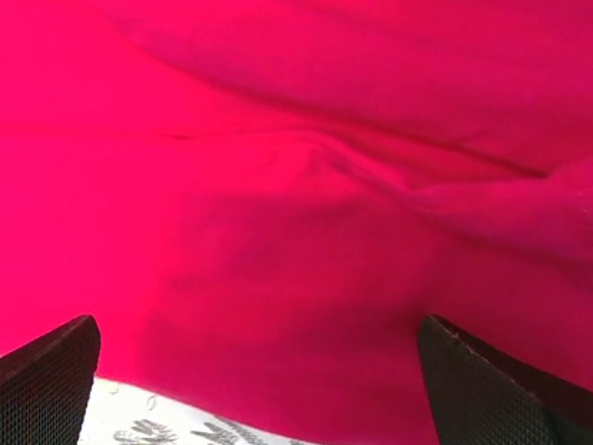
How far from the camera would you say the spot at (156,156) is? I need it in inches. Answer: 6.4in
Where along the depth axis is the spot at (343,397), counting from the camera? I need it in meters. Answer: 0.167m
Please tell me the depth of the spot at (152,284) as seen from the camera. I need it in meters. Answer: 0.179m
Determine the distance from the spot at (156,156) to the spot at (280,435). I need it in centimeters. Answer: 9.7cm
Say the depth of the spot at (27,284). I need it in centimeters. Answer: 19.8cm
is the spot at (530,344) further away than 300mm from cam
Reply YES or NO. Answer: NO
